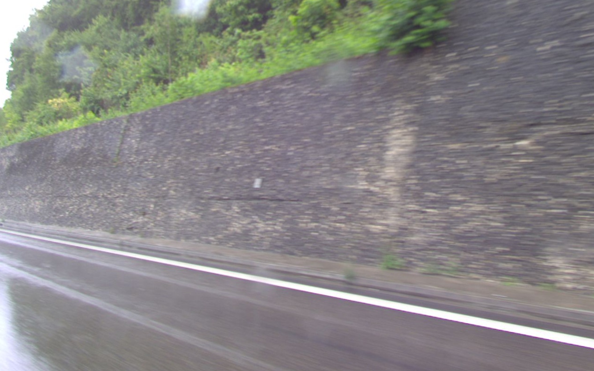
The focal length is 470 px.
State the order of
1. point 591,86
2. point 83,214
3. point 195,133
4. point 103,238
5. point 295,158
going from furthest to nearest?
point 83,214 → point 103,238 → point 195,133 → point 295,158 → point 591,86

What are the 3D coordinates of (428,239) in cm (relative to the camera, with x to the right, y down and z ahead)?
(212, 85, 746)

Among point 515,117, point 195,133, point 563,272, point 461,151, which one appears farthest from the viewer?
point 195,133

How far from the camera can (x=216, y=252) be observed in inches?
417

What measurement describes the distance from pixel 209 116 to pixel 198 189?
6.89 ft

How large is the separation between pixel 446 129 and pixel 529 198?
1.86 m

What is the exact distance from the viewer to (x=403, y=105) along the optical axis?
8.64m

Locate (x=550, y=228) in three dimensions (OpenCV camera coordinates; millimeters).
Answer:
(3507, 576, 6387)

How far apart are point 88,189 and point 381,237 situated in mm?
13286

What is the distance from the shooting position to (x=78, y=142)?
19.7 m

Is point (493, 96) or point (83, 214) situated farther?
point (83, 214)

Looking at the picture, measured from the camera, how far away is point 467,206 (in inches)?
282

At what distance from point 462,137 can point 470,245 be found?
5.85ft

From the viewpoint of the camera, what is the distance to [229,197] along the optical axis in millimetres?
11362

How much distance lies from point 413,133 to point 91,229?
12.5 metres

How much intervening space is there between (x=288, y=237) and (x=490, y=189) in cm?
420

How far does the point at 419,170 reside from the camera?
26.4ft

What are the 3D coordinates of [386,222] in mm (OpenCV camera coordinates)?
(1568, 626, 8135)

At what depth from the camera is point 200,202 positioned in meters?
12.2

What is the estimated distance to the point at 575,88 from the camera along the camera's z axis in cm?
660

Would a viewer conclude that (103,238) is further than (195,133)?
Yes

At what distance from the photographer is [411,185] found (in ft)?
26.1

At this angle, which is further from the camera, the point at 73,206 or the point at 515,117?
the point at 73,206
